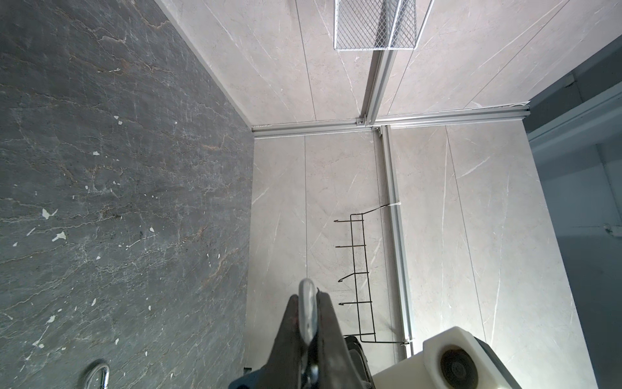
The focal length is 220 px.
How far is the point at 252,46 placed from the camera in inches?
19.13

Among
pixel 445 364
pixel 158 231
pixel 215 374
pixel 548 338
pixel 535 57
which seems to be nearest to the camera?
pixel 445 364

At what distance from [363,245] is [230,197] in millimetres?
431

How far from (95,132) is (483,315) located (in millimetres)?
925

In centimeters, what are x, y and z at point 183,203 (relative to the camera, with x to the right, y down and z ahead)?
(-23.2, 3.2, 39.8)

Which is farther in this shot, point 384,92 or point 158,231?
point 384,92

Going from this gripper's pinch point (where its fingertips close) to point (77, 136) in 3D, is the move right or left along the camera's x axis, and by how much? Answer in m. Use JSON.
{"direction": "left", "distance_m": 0.253}

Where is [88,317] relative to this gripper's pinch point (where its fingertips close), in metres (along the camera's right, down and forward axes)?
(-0.243, 0.086, 0.145)

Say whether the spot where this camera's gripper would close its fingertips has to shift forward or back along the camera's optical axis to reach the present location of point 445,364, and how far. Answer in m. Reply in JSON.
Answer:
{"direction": "forward", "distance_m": 0.041}

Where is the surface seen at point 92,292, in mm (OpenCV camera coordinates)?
(-244, 114, 243)

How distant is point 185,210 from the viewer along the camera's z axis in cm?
40.4

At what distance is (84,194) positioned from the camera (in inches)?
9.41

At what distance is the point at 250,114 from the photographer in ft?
2.404

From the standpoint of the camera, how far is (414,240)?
68.8 cm

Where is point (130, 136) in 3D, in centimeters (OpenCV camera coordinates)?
(-24.7, -6.1, 29.7)

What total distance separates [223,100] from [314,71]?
0.246 meters

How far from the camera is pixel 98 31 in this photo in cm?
26.2

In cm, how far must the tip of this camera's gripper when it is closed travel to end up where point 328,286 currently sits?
64.9

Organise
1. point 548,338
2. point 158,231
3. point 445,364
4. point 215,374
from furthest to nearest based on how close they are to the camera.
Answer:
point 548,338, point 215,374, point 158,231, point 445,364

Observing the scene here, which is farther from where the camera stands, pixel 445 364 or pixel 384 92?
pixel 384 92

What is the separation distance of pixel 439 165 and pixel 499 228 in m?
0.249

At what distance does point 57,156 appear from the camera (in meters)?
0.217

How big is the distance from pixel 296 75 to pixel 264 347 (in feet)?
2.460

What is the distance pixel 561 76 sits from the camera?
60.4 cm

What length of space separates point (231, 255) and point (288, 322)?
1.799 ft

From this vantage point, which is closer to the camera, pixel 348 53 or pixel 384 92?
pixel 348 53

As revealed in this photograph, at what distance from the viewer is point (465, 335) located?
13.4cm
